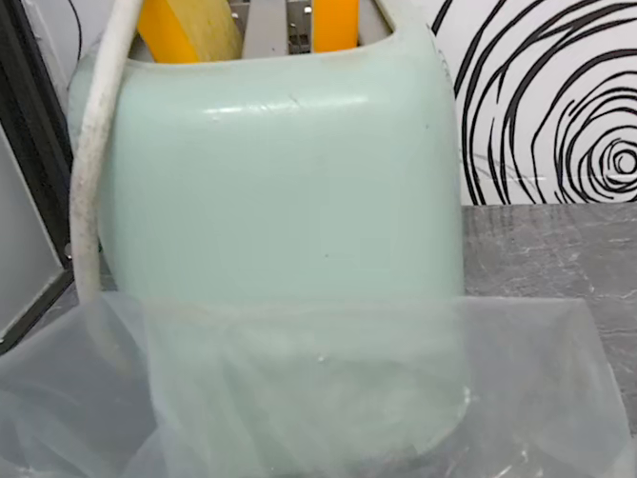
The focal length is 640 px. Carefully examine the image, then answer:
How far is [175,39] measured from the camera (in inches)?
9.06

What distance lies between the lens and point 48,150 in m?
0.531

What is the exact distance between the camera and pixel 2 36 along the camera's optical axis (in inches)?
19.48

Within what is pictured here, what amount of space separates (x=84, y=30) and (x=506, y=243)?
0.327 metres

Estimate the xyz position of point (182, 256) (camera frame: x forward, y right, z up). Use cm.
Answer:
(21.4, -3.9, -0.6)

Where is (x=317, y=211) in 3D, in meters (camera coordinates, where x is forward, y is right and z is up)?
(0.207, 0.002, 0.007)

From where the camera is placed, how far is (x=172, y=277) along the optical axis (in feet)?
0.720

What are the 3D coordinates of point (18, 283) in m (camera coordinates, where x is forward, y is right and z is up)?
(0.521, -0.203, -0.033)

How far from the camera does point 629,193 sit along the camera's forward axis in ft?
1.568

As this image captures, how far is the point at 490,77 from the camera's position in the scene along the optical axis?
0.465 metres

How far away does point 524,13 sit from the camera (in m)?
0.441

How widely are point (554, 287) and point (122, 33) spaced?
0.875 ft

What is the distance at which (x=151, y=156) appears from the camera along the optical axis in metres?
0.201

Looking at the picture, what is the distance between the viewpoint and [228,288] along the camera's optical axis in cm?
21.8

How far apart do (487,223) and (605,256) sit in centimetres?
8.9
